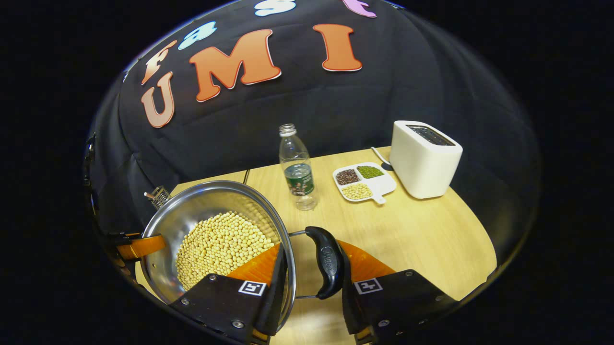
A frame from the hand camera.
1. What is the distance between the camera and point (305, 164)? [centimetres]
29.7
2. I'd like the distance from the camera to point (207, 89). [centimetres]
39.1
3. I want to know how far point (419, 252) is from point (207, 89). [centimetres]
80.5
